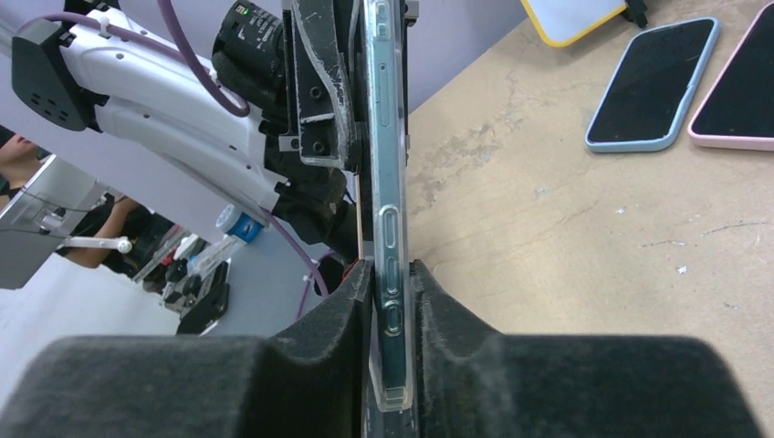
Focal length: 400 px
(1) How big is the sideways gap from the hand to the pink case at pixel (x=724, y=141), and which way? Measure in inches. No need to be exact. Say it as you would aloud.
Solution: Ten inches right.
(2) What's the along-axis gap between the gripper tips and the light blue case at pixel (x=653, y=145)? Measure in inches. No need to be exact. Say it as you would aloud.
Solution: Seven inches.
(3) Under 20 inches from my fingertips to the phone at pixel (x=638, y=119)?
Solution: Yes.
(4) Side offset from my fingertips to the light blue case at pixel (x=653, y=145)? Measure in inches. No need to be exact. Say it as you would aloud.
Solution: Nine inches right.
